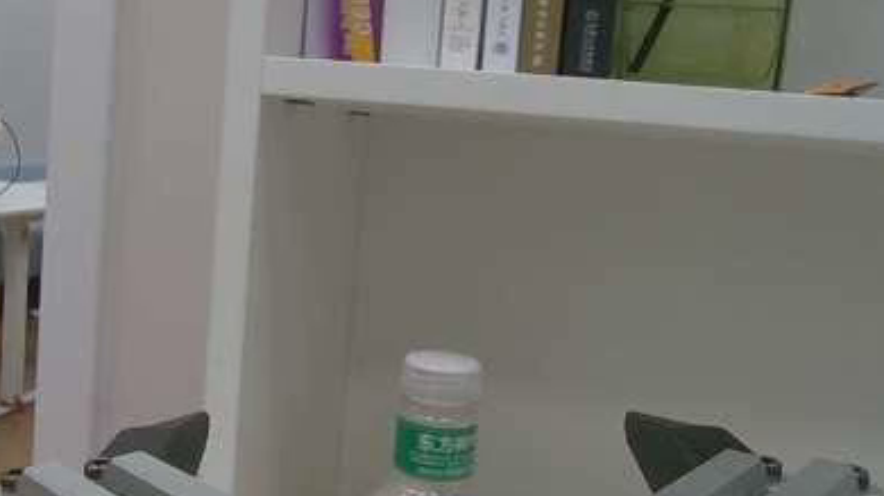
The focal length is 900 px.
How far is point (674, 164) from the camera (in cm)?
61.0
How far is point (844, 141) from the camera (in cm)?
37.7
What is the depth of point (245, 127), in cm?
42.2
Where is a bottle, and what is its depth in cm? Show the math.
Position in the image: (438, 422)
Edges: (394, 425), (475, 446)
Span in pixels = √((475 − 394)² + (446 − 425)²) = 84 px
True span ≈ 4.1 cm
Distance = focal length × true span ÷ span in pixels = 900 × 4.1 ÷ 84 = 43.9 cm
